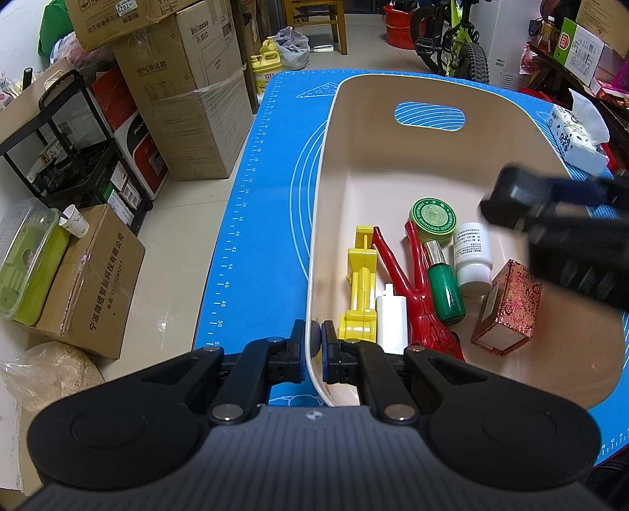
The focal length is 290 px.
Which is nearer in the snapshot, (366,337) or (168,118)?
(366,337)

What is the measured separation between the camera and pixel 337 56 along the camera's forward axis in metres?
1.588

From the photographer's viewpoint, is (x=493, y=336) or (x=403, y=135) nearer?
(x=493, y=336)

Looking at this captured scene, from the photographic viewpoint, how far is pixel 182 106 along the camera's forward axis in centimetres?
74.6

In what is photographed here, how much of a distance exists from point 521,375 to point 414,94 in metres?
0.292

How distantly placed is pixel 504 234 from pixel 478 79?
50.3cm

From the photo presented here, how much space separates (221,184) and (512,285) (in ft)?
3.247

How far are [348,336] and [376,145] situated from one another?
0.728ft

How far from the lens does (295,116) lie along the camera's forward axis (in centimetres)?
41.6

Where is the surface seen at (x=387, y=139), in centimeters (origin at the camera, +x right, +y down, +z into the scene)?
(8.1, -13.3, 30.7)

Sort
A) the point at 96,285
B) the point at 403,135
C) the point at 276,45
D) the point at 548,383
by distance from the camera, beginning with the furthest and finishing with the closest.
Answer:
the point at 276,45 > the point at 96,285 > the point at 403,135 > the point at 548,383

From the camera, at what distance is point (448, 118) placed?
40.3 centimetres

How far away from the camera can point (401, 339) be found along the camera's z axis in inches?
7.80

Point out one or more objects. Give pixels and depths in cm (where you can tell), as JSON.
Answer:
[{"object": "blue mat", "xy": [267, 188], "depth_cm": 33.6}, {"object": "tissue pack", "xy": [578, 133]}, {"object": "yellow clip", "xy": [360, 291], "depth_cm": 22.2}, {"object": "green tin", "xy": [431, 219], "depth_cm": 27.1}, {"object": "white bottle", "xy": [473, 258], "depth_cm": 22.9}, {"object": "green bottle", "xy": [444, 291], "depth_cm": 22.8}]

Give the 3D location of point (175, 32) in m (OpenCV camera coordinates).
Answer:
(-0.363, -0.582, 0.531)

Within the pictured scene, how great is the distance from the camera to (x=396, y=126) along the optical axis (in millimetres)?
294

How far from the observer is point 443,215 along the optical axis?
273mm

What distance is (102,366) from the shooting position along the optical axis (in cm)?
66.0
